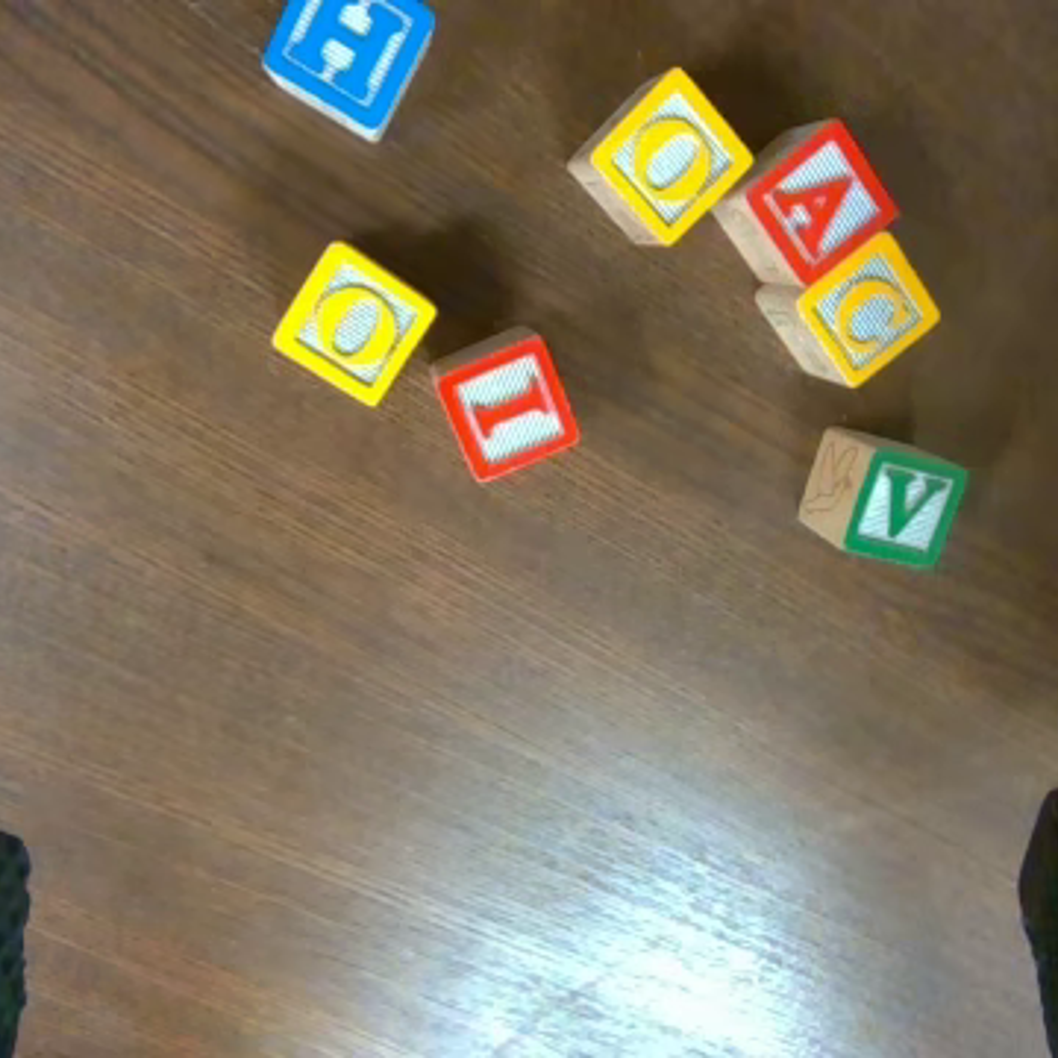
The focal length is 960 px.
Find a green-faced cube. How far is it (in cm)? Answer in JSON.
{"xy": [883, 498], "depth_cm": 26.3}
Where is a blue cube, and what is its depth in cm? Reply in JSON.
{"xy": [348, 48], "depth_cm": 21.7}
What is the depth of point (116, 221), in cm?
25.1
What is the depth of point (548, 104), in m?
0.254
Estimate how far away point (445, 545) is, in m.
0.286
